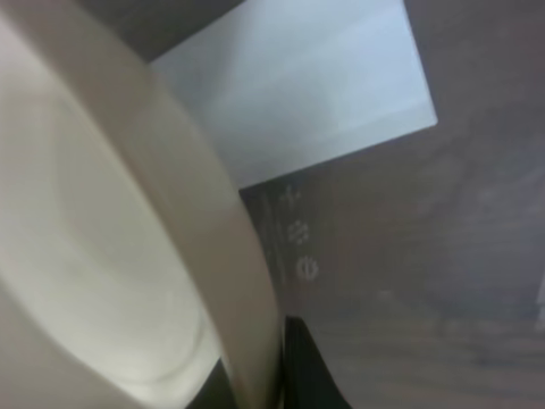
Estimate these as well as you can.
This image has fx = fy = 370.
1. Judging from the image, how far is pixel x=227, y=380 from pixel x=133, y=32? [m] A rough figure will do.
About 0.18 m
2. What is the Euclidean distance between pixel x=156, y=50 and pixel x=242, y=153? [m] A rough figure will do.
About 0.07 m
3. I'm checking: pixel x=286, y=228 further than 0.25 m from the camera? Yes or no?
No
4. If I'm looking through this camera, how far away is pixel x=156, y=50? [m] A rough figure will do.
About 0.18 m
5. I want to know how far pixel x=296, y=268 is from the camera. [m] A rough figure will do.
About 0.16 m
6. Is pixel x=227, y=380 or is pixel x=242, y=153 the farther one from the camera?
Pixel x=242, y=153
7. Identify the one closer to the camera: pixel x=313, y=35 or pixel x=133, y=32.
Pixel x=313, y=35
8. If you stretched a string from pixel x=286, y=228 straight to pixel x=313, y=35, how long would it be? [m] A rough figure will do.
About 0.08 m
